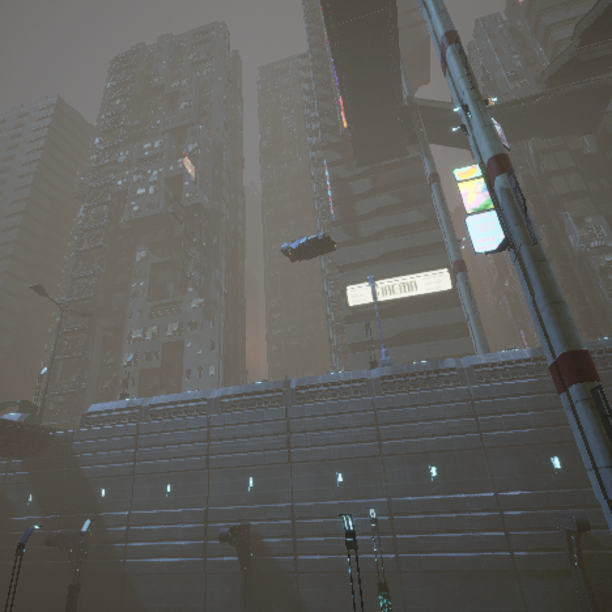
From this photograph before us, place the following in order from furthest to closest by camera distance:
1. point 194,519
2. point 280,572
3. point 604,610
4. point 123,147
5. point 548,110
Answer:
point 123,147
point 548,110
point 194,519
point 280,572
point 604,610

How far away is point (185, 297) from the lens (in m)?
53.1

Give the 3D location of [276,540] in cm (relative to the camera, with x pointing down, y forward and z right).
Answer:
(1443, 2704, -194)

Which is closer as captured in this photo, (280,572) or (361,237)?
(280,572)

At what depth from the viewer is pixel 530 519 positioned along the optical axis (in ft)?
80.5

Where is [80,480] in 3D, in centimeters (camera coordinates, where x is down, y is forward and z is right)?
(1323, 3189, -1733)

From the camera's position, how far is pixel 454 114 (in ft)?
138

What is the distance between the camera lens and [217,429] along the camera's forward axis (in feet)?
100

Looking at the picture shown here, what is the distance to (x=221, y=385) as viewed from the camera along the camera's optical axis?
1913 inches

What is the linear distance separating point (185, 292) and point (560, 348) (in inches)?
2005

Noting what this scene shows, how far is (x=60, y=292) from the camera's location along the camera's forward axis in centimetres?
5889

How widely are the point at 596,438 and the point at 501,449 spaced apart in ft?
42.4

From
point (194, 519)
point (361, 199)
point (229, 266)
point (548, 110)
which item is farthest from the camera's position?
point (229, 266)

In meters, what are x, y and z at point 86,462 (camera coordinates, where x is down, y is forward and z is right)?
(11.93, 32.07, -16.96)

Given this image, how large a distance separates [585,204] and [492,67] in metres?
22.9

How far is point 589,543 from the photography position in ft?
77.5

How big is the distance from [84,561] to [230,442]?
12.7 metres

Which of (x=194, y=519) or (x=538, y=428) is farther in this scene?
(x=194, y=519)

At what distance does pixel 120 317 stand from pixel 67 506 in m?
28.7

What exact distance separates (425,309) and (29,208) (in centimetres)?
6826

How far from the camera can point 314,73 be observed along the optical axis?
197ft

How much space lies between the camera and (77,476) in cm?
3184
